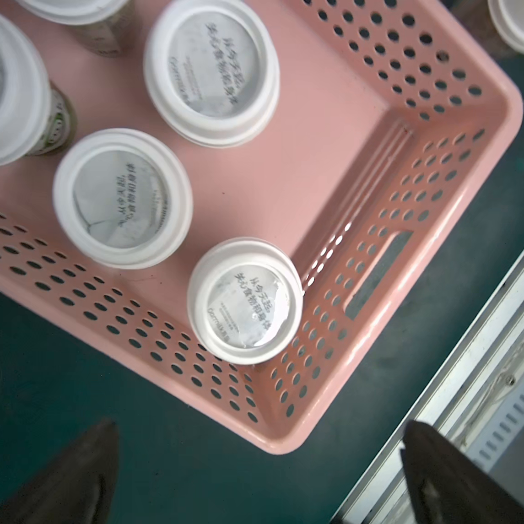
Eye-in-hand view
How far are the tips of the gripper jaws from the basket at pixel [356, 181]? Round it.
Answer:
~21 cm
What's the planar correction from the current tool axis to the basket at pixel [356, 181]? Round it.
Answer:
8 cm to the right, 3 cm up
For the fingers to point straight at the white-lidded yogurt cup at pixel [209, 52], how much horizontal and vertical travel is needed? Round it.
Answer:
3 cm to the left, 11 cm up
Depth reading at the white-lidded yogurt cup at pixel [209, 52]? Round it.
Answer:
~15 cm
